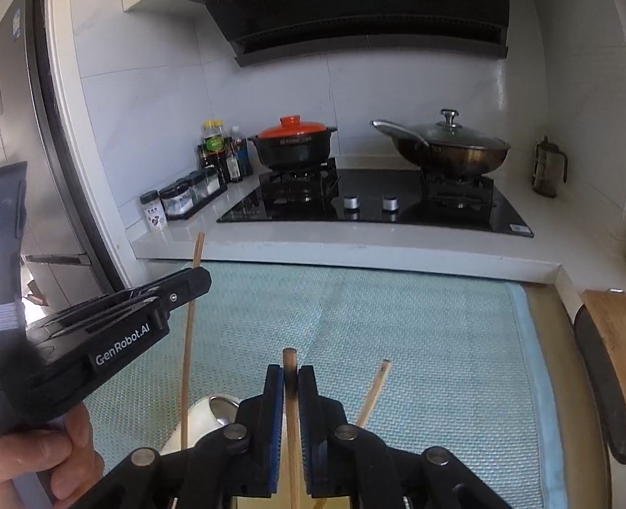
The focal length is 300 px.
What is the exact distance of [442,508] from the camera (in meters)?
0.039

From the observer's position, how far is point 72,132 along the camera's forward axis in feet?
1.624

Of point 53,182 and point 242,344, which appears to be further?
point 53,182

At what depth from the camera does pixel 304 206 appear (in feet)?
2.385

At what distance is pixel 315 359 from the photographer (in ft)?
1.309

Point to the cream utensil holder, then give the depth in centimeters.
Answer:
(201, 424), 20.1 centimeters

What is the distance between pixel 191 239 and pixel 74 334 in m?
0.603

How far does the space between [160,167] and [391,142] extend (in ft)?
2.494

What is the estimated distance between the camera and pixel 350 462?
0.202 feet

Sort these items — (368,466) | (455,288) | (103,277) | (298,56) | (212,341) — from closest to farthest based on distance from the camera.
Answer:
(368,466) < (212,341) < (455,288) < (103,277) < (298,56)

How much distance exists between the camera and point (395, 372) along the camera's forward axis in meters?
0.361

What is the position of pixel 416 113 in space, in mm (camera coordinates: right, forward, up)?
(353, 883, 481)

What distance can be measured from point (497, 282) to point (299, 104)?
849 millimetres

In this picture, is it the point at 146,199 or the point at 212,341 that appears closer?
the point at 212,341

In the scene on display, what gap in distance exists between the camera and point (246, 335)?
0.453 meters

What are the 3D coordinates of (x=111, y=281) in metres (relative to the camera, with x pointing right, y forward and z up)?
(-0.596, 0.734, -0.062)

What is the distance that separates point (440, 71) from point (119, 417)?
119.4 centimetres

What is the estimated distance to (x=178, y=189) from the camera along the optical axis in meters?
0.771
